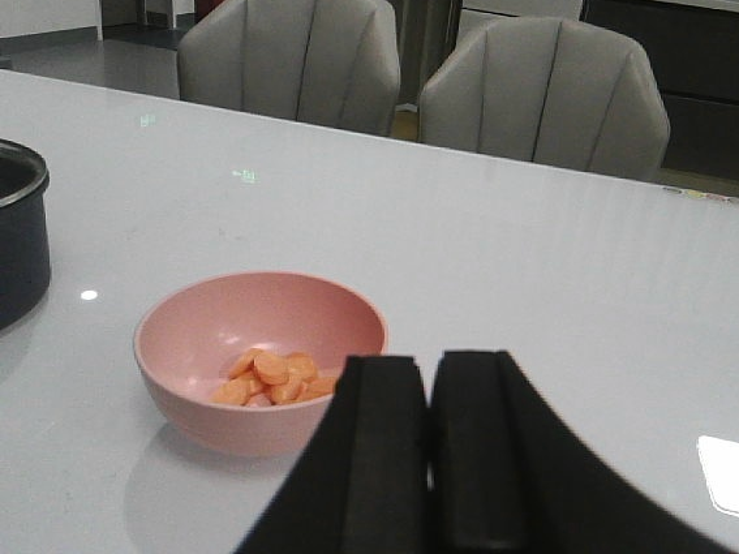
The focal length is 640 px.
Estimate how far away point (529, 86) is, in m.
1.31
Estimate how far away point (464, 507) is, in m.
0.07
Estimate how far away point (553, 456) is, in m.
0.08
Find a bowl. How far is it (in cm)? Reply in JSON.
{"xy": [198, 331], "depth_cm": 38.6}
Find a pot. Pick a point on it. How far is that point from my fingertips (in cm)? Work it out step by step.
Where the fingertips would meet: pixel (429, 402), depth ≈ 11.7 cm
Pot: pixel (30, 274), depth ≈ 42.6 cm
Ahead = object depth − fingertip depth = 42.6 − 11.7 = 30.9 cm
Right of the fingertips ≈ -25.5 cm
Down from the fingertips ≈ 0.0 cm
Total distance = √(ahead² + right² + down²) = √(30.9² + (-25.5)² + 0.0²) = 40.1 cm
